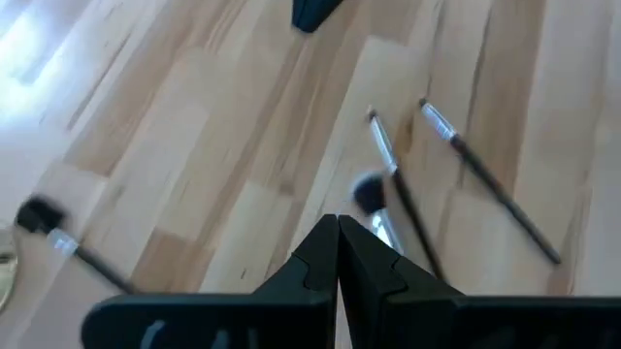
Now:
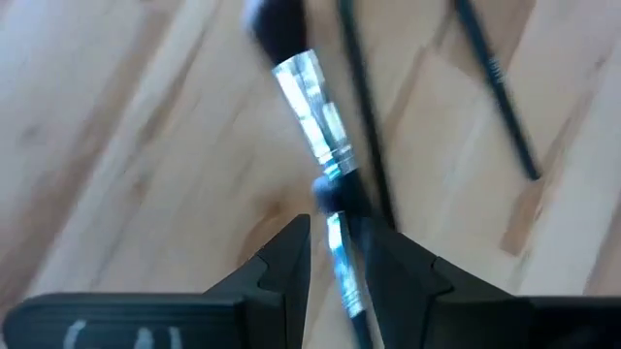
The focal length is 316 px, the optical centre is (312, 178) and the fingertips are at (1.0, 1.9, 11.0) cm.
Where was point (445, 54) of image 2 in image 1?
[466, 190]
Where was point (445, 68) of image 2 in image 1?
[468, 198]
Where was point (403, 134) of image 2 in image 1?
[449, 243]
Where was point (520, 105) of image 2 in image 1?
[527, 215]
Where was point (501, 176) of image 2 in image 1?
[530, 263]
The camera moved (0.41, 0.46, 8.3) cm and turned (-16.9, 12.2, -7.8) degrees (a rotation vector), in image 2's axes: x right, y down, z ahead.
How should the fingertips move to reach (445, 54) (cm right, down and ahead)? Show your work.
In image 1: (466, 190)
Lens distortion: small
Without the rotation = (466, 190) rotated by (16.9, -12.2, 7.8) degrees = (395, 113)
Parallax in y = 113 - 54 = 59 px
Pixels from centre = 113 - 178 = -65 px
Depth = (focal length × move down - pixels from centre × move ahead) / parallax = (316 × 0.46 - (-65) × 8.3) / 59 = (145.36 - (-539.5)) / 59 = 684.86 / 59 = 11.6 cm
Right of the camera = (x - centre x) × depth / focal length = (445 - 312) × 11.6 / 316 = 4.9 cm
Down from the camera = (y - centre y) × depth / focal length = (54 - 178) × 11.6 / 316 = -4.6 cm
From the fingertips = (right, down, depth) - fingertips = (4.9, -4.6, 11.6) - (1.0, 1.9, 11.0) = (3.9, -6.5, 0.6) cm
Between the fingers? no
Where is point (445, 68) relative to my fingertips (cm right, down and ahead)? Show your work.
In image 1: (468, 198)
Lens distortion: small
Without the rotation = (468, 198) rotated by (16.9, -12.2, 7.8) degrees = (395, 121)
Parallax in y = 121 - 68 = 53 px
Pixels from centre = 121 - 178 = -57 px
Depth = (focal length × move down - pixels from centre × move ahead) / parallax = (316 × 0.46 - (-57) × 8.3) / 53 = (145.36 - (-473.1)) / 53 = 618.46 / 53 = 11.7 cm
Right of the camera = (x - centre x) × depth / focal length = (445 - 312) × 11.7 / 316 = 4.9 cm
Down from the camera = (y - centre y) × depth / focal length = (68 - 178) × 11.7 / 316 = -4.1 cm
From the fingertips = (right, down, depth) - fingertips = (4.9, -4.1, 11.7) - (1.0, 1.9, 11.0) = (3.9, -6.0, 0.7) cm
Between the fingers? no
